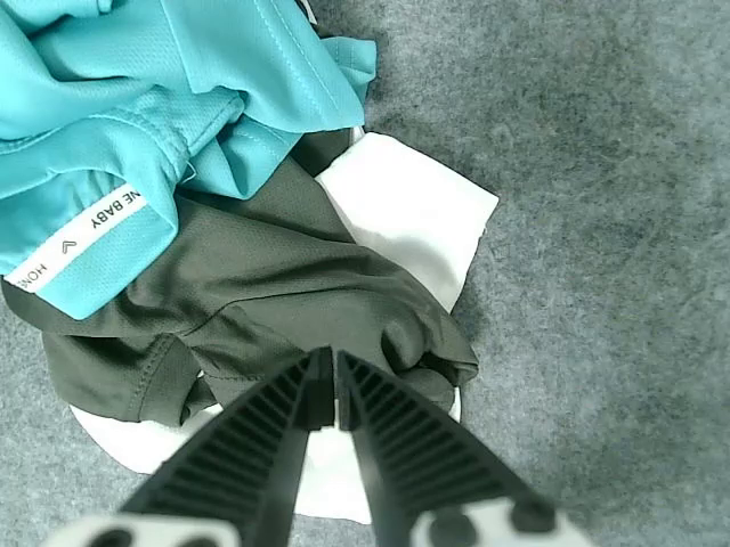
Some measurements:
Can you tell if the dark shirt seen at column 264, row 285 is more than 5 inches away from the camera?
Yes.

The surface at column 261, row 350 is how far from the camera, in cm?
22.8

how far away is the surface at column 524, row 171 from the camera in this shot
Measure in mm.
239

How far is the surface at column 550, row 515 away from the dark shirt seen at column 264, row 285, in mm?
156

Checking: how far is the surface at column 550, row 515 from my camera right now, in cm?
7.6

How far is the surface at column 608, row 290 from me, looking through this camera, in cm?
24.2

